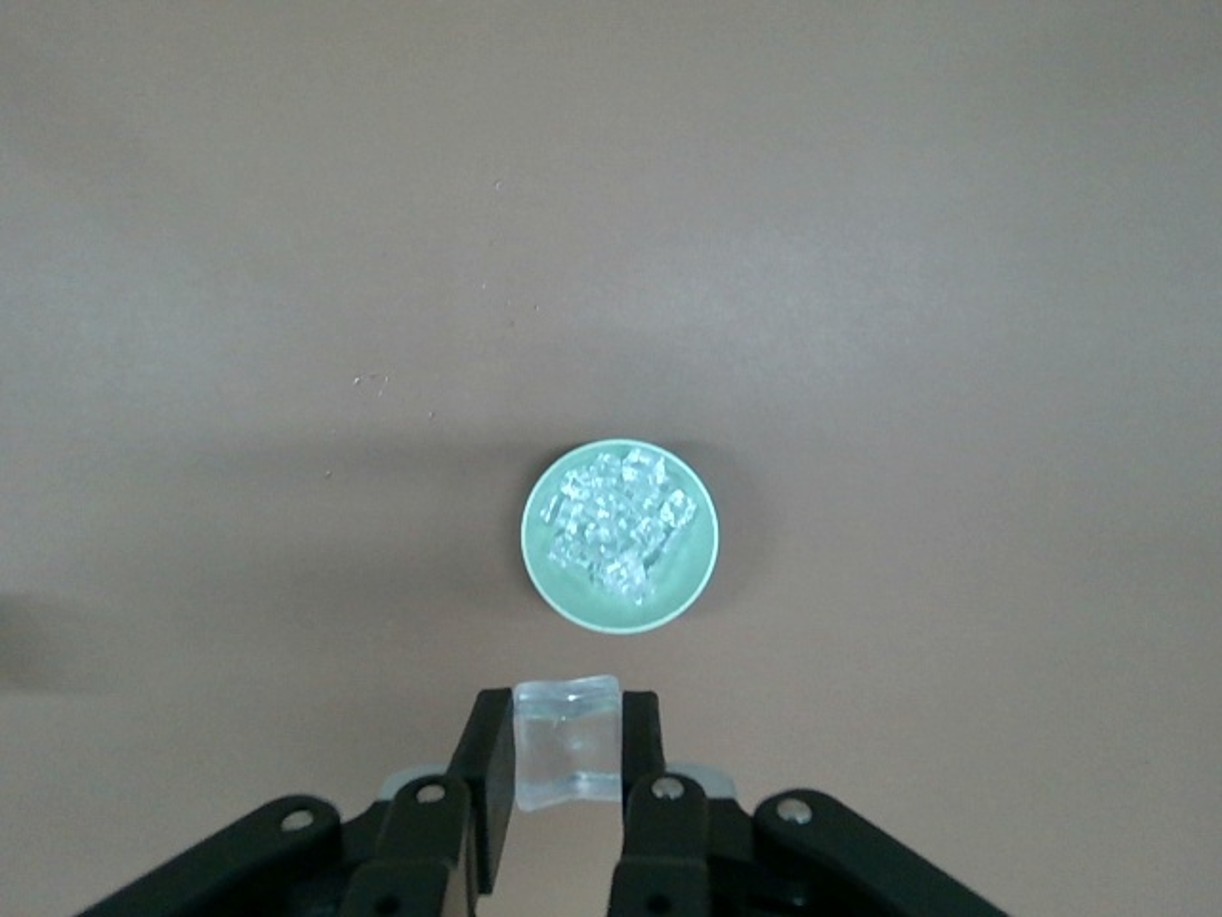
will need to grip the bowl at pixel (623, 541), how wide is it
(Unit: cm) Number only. 13.7
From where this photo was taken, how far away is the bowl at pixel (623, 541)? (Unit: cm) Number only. 53.3
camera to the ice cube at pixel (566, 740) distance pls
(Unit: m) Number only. 0.152
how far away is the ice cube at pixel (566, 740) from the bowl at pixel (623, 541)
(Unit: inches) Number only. 15.0
